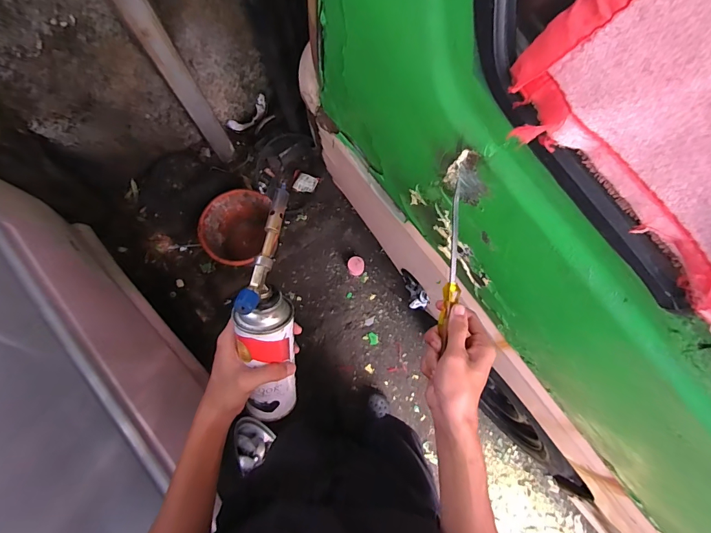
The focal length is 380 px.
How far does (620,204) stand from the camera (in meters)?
0.305

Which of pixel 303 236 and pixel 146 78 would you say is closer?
pixel 146 78

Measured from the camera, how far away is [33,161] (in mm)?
1050

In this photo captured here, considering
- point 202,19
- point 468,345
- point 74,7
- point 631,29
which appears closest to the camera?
point 631,29

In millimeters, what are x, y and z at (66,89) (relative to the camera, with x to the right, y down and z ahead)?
(-762, -467, 1015)

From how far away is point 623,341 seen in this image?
404mm

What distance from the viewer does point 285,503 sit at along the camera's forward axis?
0.470 m

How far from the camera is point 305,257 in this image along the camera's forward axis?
4.846 ft

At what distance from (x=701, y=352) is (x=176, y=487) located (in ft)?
1.729

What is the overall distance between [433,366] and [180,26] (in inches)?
45.93

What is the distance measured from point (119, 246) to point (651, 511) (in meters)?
1.650

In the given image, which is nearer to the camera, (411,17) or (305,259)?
(411,17)

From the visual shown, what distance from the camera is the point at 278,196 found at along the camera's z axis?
43.3 cm

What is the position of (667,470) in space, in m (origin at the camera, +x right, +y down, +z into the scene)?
(0.402, 0.263, 0.494)

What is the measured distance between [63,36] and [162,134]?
45.3cm

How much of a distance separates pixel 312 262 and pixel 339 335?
29.7 cm

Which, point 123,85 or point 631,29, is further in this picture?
point 123,85

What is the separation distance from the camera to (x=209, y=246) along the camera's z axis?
1395 millimetres

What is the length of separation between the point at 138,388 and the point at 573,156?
80.2cm

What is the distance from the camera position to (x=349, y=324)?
1426 millimetres

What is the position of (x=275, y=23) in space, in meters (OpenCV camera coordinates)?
(-0.249, -0.753, 1.190)

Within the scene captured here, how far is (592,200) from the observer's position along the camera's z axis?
32.3cm

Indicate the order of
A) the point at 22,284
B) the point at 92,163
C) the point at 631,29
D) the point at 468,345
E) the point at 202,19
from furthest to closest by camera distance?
the point at 92,163
the point at 202,19
the point at 22,284
the point at 468,345
the point at 631,29
